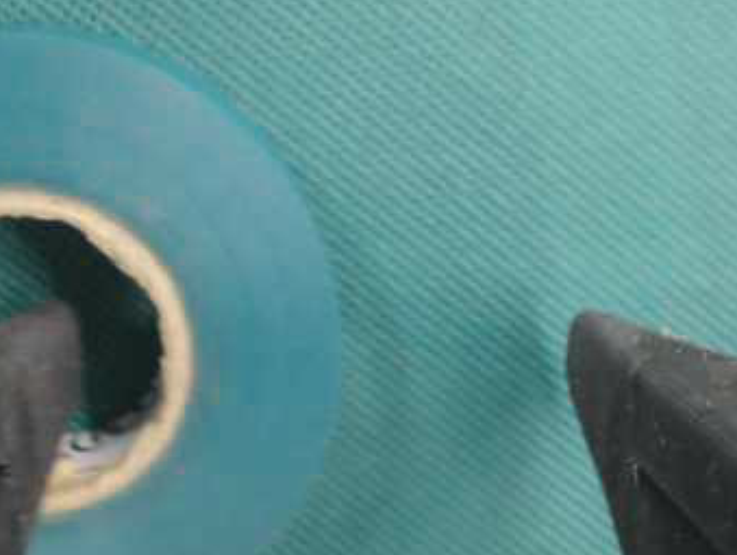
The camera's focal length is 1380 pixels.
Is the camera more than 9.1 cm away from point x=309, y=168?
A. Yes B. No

A.

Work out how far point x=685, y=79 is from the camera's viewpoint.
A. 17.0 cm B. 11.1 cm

A.

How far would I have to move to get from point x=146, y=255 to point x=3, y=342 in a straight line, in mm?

18 mm

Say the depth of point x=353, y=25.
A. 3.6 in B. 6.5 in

B.

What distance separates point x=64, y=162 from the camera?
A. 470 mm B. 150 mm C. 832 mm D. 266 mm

B.

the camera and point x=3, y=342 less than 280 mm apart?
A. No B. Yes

B.

